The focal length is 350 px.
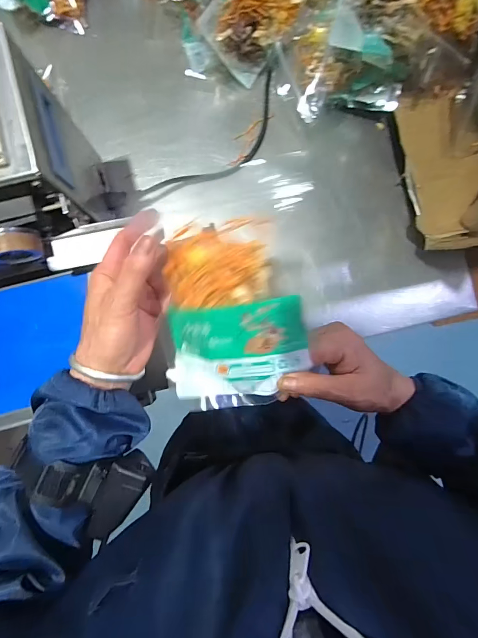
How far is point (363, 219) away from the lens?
0.572 metres

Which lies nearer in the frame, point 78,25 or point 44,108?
point 44,108

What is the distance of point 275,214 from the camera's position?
549mm

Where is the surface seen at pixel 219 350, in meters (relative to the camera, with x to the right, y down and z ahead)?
(-0.016, 0.025, 0.283)

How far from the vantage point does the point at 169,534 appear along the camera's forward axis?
0.748ft

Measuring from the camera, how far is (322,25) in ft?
1.591

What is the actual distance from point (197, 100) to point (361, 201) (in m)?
0.311

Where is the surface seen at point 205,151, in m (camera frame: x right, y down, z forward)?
(-0.053, -0.268, 0.563)

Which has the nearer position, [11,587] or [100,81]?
[11,587]

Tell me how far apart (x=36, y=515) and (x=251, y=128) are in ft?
1.851

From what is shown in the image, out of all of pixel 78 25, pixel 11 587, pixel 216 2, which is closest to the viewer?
pixel 11 587

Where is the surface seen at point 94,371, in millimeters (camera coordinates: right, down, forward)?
(-112, 41, 274)

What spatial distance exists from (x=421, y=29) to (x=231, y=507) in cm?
55.5

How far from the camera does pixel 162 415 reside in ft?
2.677

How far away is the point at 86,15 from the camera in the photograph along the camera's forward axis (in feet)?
1.779

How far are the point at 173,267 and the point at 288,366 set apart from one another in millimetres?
122

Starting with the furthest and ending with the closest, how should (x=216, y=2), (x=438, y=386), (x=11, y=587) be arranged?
(x=216, y=2), (x=438, y=386), (x=11, y=587)

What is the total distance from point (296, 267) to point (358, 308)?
11.9 centimetres

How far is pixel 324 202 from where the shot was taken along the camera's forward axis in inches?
22.35

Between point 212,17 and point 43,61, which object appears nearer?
point 212,17

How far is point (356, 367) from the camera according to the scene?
290 mm

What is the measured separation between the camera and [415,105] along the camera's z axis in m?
0.522

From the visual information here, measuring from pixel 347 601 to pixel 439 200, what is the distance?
53.2 cm
